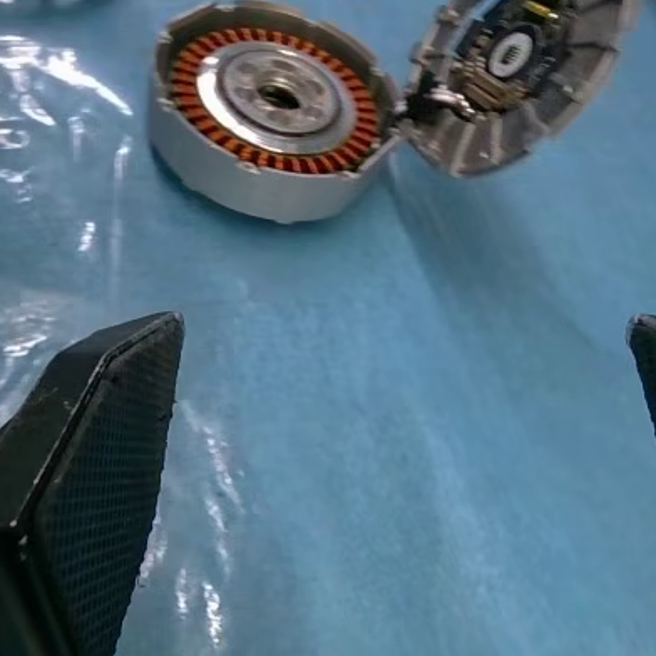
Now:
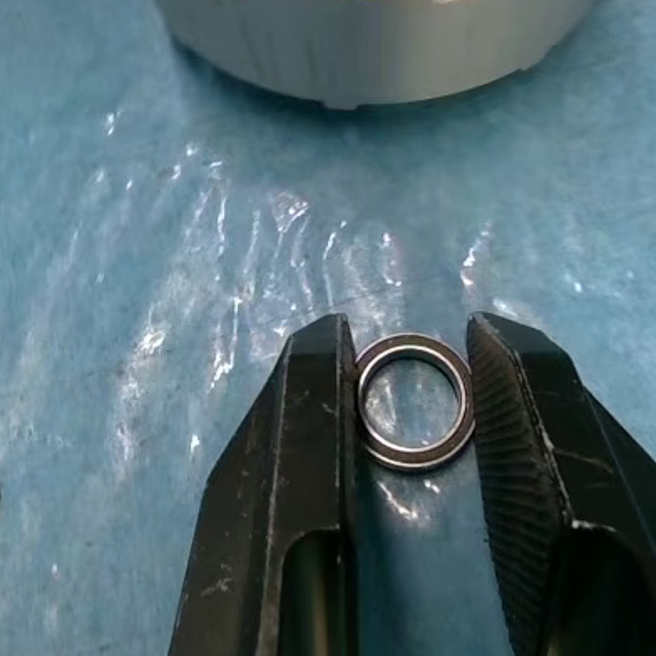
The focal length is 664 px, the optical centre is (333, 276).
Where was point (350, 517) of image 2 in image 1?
on the gripper
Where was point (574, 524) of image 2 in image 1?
on the gripper
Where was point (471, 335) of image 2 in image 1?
on the gripper
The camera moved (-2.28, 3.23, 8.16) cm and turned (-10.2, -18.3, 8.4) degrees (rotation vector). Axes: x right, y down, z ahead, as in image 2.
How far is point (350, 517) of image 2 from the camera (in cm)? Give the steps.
In image 1: it moves with the camera, so can't triangulate
Estimated depth ≈ 6.3 cm
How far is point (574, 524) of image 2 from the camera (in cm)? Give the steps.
In image 1: it moves with the camera, so can't triangulate
Estimated depth ≈ 6.0 cm
